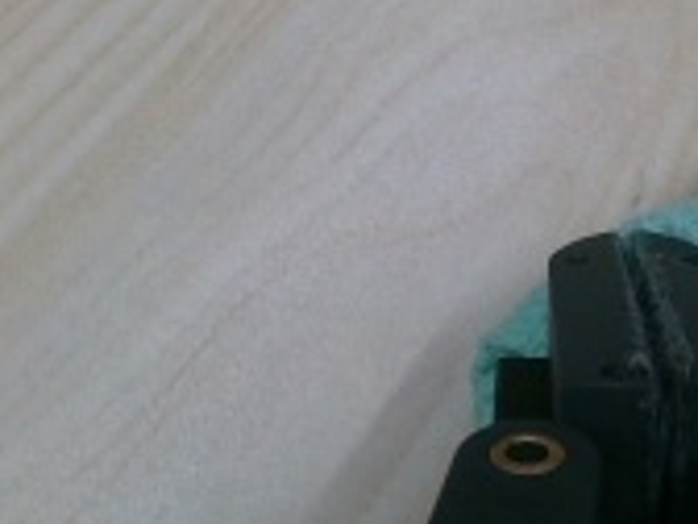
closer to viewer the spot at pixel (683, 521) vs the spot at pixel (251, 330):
spot at pixel (683, 521)
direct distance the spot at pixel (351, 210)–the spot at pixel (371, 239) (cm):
0.5
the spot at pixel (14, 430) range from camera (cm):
12.1
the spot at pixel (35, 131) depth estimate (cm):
13.9
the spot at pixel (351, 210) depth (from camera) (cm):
12.8
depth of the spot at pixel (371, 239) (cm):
12.6
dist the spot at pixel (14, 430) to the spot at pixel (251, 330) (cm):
3.0
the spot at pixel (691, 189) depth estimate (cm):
12.3
